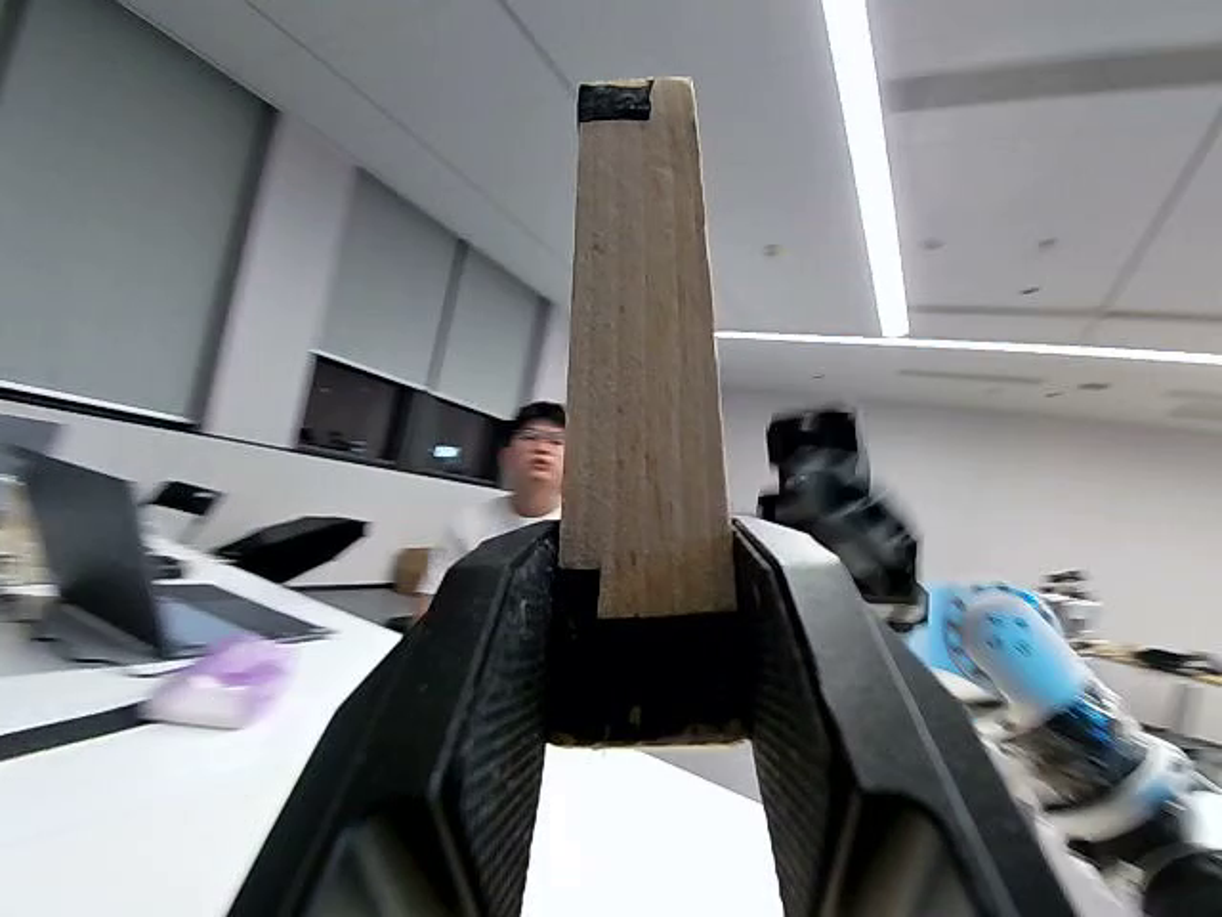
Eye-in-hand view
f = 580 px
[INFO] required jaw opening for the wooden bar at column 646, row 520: 2.6 cm
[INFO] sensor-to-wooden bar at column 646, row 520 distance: 9.0 cm
